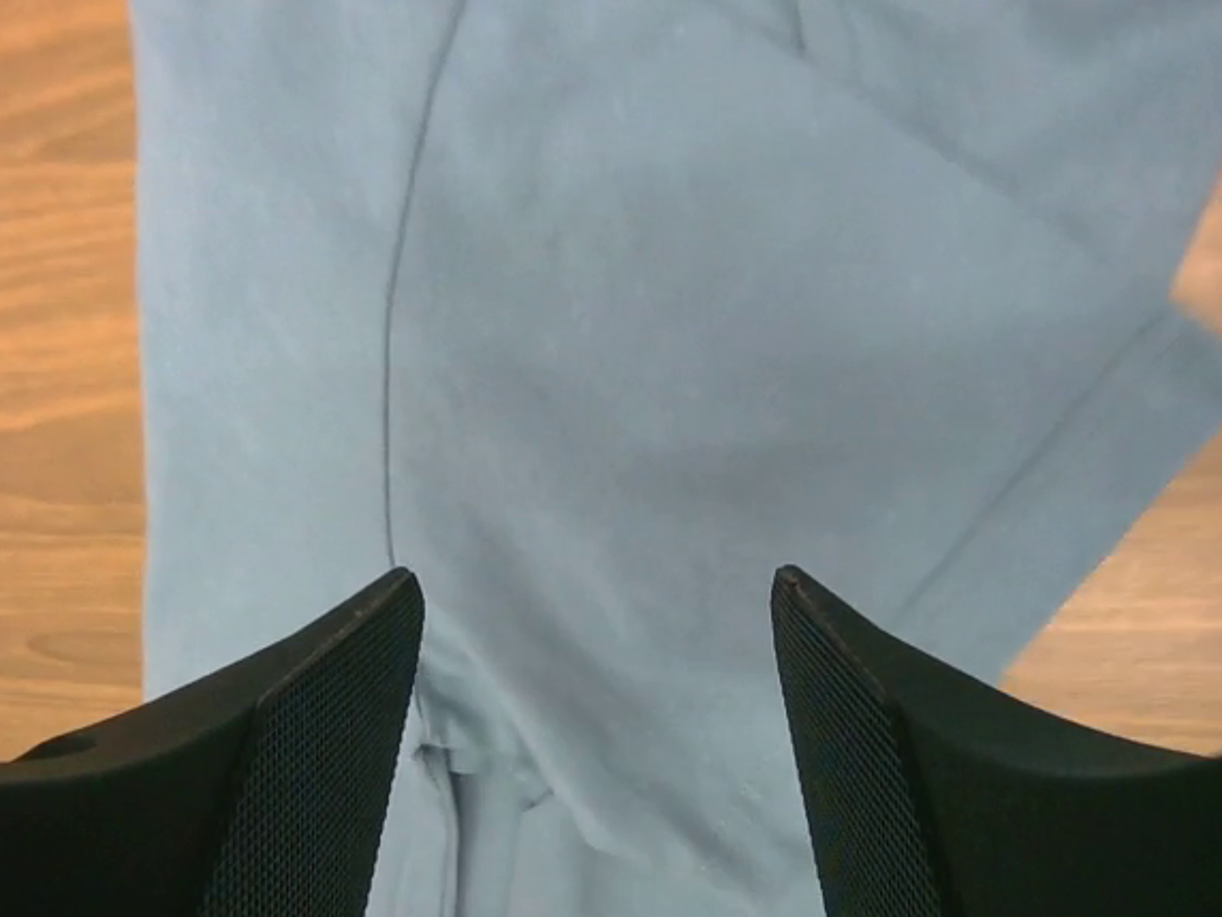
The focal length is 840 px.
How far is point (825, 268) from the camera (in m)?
0.203
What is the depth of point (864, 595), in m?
0.220
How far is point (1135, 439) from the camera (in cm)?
19.5
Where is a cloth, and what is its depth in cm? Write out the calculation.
Position in the image: (599, 289)
Edge pixels: (148, 470), (1176, 470)
Apparent size = 1176 − 148 = 1028 px
Actual size ≈ 29.5 cm
Distance = focal length × actual size ÷ apparent size = 840 × 29.5 ÷ 1028 = 24.1 cm
